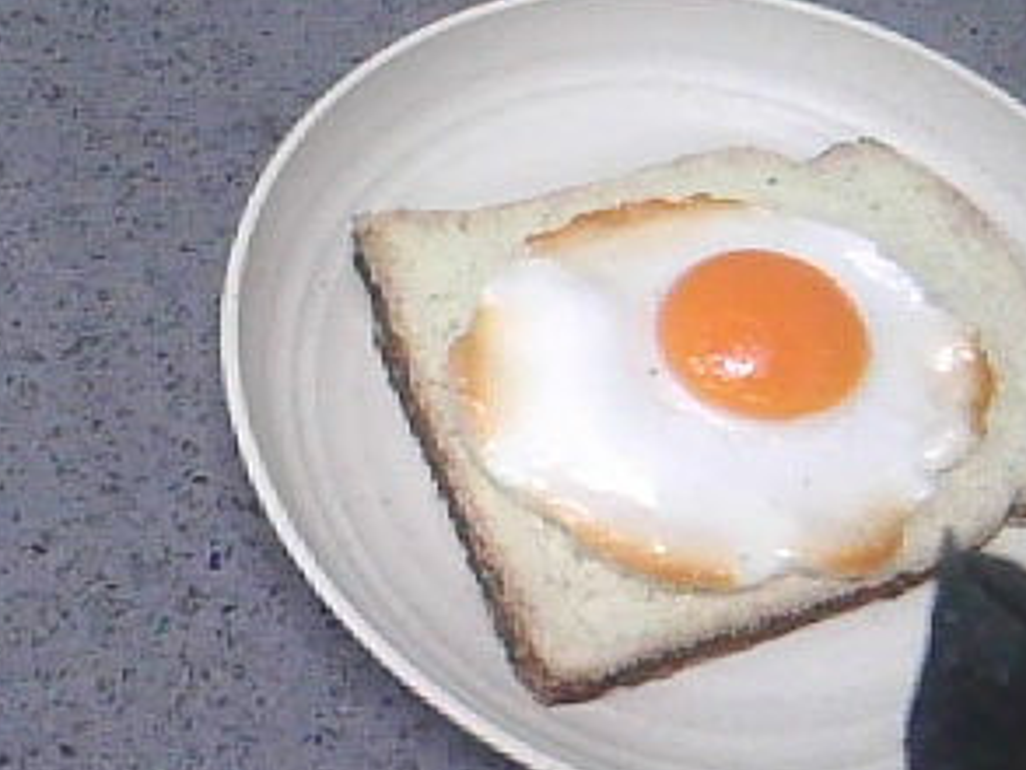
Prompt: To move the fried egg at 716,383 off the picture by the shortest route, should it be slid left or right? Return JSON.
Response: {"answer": "right"}

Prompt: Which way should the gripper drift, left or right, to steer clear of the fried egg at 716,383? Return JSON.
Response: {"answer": "left"}

